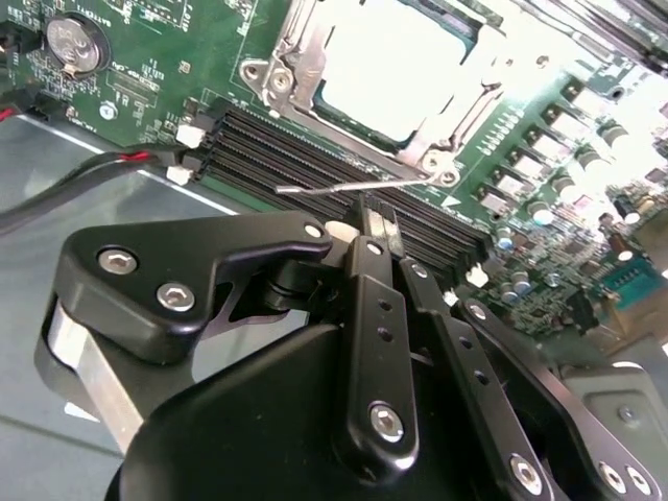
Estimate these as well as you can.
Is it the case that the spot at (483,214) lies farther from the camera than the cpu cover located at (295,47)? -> Yes.
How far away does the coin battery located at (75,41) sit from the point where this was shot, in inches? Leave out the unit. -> 6.2
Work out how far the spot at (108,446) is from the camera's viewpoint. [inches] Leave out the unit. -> 4.6
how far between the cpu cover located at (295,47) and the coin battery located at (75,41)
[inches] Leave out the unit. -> 3.4
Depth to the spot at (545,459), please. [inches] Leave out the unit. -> 3.5
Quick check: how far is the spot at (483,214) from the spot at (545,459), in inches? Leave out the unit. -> 4.9
